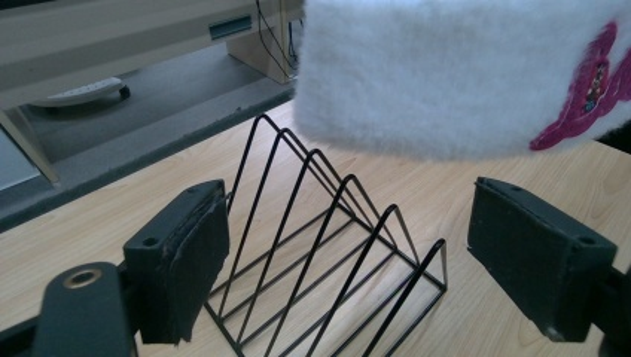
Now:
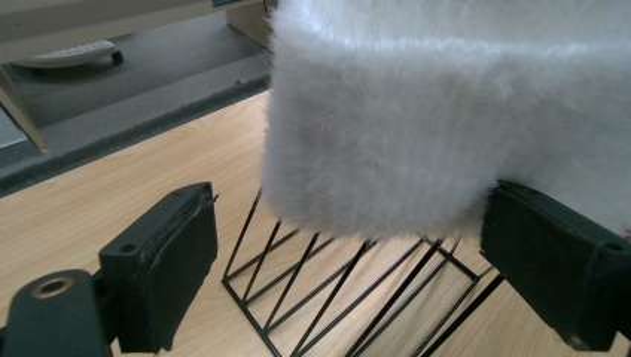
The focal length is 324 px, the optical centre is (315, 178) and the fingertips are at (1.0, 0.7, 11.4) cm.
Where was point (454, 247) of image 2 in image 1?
[424, 259]
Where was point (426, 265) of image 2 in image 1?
[396, 277]
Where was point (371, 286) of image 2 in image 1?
[341, 299]
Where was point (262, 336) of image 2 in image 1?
[236, 351]
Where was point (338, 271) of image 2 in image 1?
[310, 286]
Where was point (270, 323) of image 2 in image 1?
[240, 339]
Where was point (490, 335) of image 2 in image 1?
[455, 342]
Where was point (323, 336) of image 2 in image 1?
[294, 348]
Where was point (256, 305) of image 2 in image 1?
[232, 322]
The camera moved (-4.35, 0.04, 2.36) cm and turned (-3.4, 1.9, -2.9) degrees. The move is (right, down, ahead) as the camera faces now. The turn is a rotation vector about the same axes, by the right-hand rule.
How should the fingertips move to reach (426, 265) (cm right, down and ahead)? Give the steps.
Same point in image 1: (396, 277)
Lens distortion: small
Corrected for the turn = (396, 277) rotated by (3.4, -1.9, 2.9) degrees = (379, 259)
Disparity in x = 379 - 426 = -47 px
Pixels from centre = 379 - 315 = 64 px
Depth = (focal length * move right - pixels from centre * move ahead) / disparity = (324 * (-4.35) - 64 * 2.36) / (-47) = (-1409.4 - 151.04) / (-47) = -1560.44 / (-47) = 33.2 cm
Right of the camera = (x - centre x) * depth / focal length = (426 - 315) * 33.2 / 324 = 11.4 cm
Down from the camera = (y - centre y) * depth / focal length = (265 - 178) * 33.2 / 324 = 8.9 cm
From the fingertips = (right, down, depth) - fingertips = (11.4, 8.9, 33.2) - (1.0, 0.7, 11.4) = (10.4, 8.2, 21.8) cm
Between the fingers? no
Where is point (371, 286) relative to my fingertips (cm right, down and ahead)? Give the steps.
Same point in image 1: (341, 299)
Lens distortion: small
Corrected for the turn = (341, 299) rotated by (3.4, -1.9, 2.9) degrees = (324, 278)
Disparity in x = 324 - 371 = -47 px
Pixels from centre = 324 - 315 = 9 px
Depth = (focal length * move right - pixels from centre * move ahead) / disparity = (324 * (-4.35) - 9 * 2.36) / (-47) = (-1409.4 - 21.24) / (-47) = -1430.64 / (-47) = 30.4 cm
Right of the camera = (x - centre x) * depth / focal length = (371 - 315) * 30.4 / 324 = 5.3 cm
Down from the camera = (y - centre y) * depth / focal length = (286 - 178) * 30.4 / 324 = 10.1 cm
From the fingertips = (right, down, depth) - fingertips = (5.3, 10.1, 30.4) - (1.0, 0.7, 11.4) = (4.3, 9.4, 19.0) cm
Between the fingers? no
